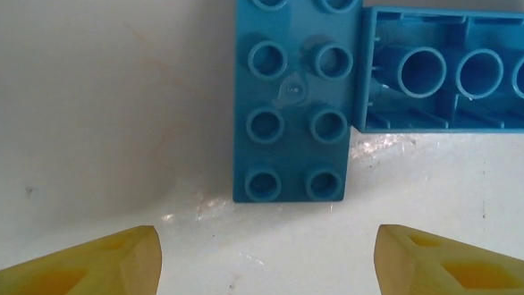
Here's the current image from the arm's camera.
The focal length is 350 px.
Q: How far across, left or right, is the big blue brick at (x=441, y=71) from the jaws? Roughly is fine. Write numbers in words.
A: Right by four centimetres
Q: Which way in the onboard image, up or down, gets the tool pointing at the big blue brick at (x=441, y=71)?
A: Up
